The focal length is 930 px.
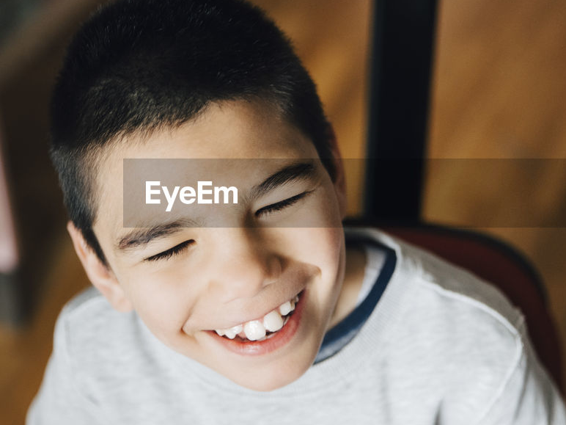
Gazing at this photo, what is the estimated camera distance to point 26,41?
220cm

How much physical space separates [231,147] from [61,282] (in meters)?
1.21

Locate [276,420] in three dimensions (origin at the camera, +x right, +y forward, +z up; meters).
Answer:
(-0.01, 0.76, -0.17)

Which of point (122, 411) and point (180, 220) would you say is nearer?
point (180, 220)

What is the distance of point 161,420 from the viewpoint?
0.79 metres

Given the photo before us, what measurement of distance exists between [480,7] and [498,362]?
1821 millimetres

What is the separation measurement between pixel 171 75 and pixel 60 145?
0.11 m

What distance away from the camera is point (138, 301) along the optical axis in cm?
68

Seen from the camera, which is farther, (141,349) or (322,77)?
(322,77)

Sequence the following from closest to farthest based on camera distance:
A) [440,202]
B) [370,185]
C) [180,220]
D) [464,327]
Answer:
1. [180,220]
2. [464,327]
3. [370,185]
4. [440,202]

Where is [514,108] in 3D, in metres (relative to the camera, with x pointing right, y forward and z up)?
(0.52, 2.11, 0.24)

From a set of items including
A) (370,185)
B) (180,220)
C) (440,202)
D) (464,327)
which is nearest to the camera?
(180,220)

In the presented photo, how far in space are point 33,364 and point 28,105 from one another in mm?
721

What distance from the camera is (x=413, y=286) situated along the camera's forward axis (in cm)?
74

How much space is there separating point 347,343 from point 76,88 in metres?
0.29

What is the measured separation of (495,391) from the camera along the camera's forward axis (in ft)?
2.33

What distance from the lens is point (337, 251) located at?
2.20 ft

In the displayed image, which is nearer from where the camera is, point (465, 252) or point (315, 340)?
point (315, 340)

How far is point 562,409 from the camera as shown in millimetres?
741

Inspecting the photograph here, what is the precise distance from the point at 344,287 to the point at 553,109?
1487mm

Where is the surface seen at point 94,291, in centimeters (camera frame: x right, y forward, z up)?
(-17, 82, -7)

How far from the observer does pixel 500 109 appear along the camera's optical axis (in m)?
2.11

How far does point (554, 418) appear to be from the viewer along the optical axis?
73 centimetres
